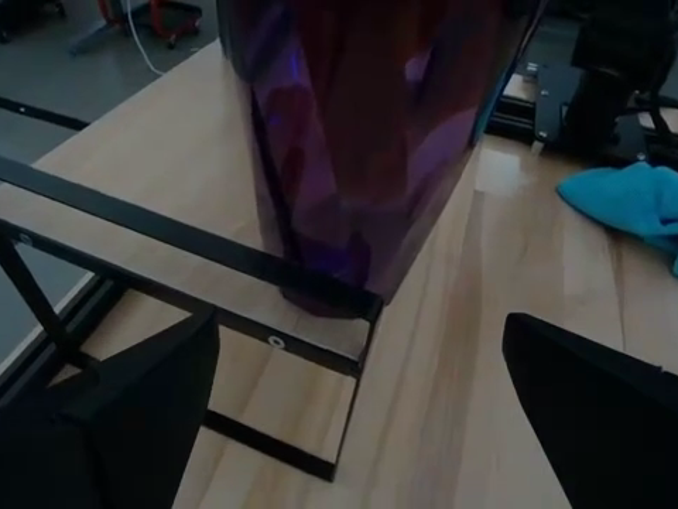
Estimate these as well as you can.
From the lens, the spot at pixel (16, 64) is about 86.9 inches away.
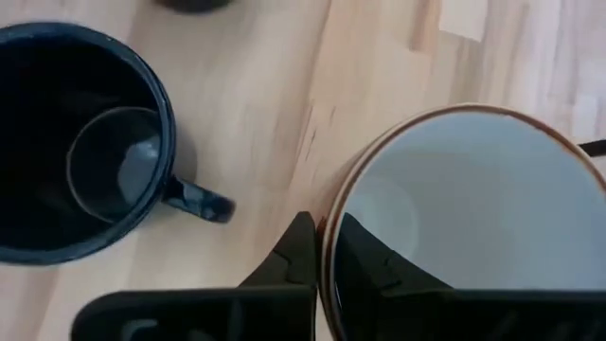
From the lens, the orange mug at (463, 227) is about 5.1 inches away.
